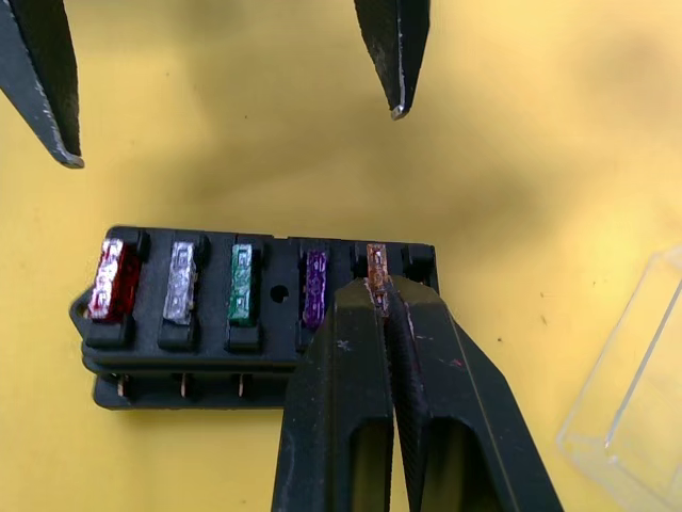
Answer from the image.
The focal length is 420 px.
Which of the two gets the smaller horizontal pixel coordinate, the green fuse at (240, 312) or the red fuse at (112, 299)?
the red fuse
If a robot misplaced the red fuse at (112, 299) onto the green fuse at (240, 312)'s location, which direction in the image fixes it, left or right?
left
